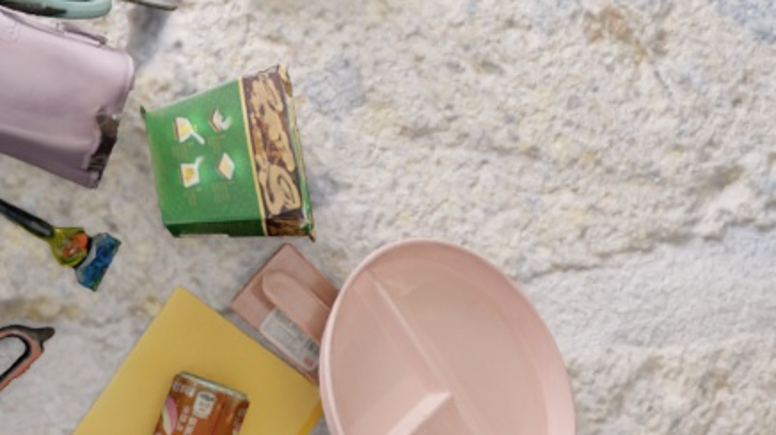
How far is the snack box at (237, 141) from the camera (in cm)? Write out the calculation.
Opposite edges: (149, 150), (301, 150)
True size ~ 10.6 cm
Apparent size = 301 - 149 = 152 px
Focal length ~ 1630 px
Depth = focal length * true size / apparent size = 1630 * 10.6 / 152 = 113.7 cm
